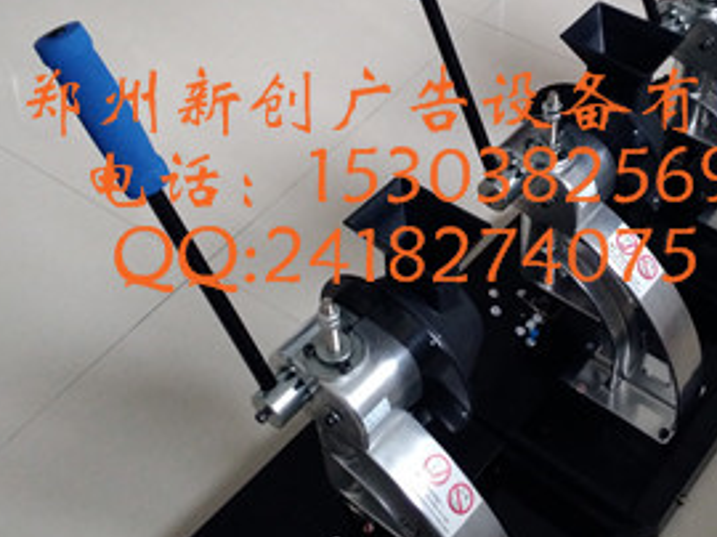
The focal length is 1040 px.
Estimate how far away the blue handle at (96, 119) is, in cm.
68.6
